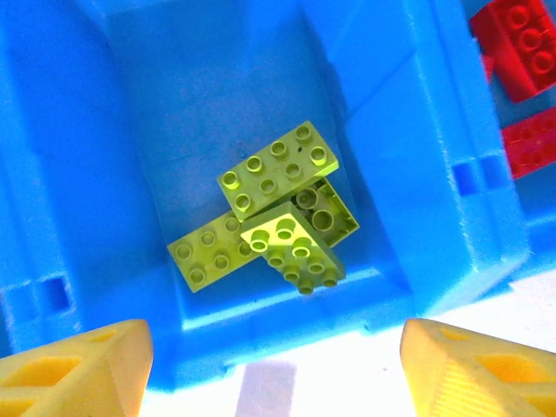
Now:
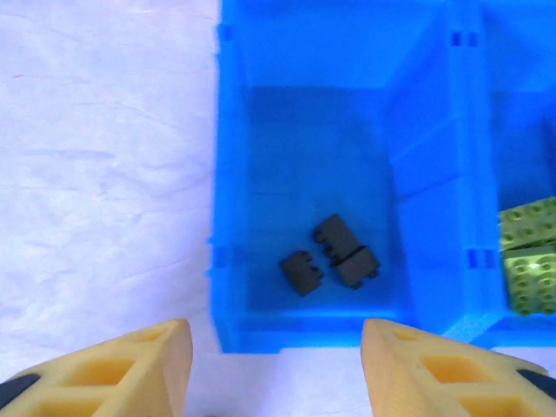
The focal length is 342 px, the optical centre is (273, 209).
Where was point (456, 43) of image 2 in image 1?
out of view
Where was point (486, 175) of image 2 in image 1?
[15, 152]
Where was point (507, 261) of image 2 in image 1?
[240, 238]
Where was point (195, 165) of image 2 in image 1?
out of view
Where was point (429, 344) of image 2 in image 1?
on the gripper
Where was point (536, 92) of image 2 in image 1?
out of view
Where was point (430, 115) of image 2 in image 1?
out of view
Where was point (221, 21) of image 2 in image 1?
out of view
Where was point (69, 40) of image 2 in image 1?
out of view
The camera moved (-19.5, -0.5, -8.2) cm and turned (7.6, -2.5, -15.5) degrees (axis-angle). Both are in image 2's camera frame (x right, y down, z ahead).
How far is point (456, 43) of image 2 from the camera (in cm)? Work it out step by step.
Match in image 1: out of view, so can't triangulate
Estimated depth ≈ 21.1 cm
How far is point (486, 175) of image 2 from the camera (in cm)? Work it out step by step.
Match in image 1: (15, 152)
Lens distortion: small
With the camera's turn undone = (15, 152) rotated by (-7.6, 2.5, 15.5) degrees = (61, 137)
Parallax in x = 61 - 486 = -425 px
Pixels from centre = 61 - 273 = -212 px
Depth = (focal length * move right - pixels from centre * move ahead) / parallax = (342 * (-19.5) - (-212) * (-8.2)) / (-425) = (-6669 - 1738.4) / (-425) = -8407.4 / (-425) = 19.8 cm
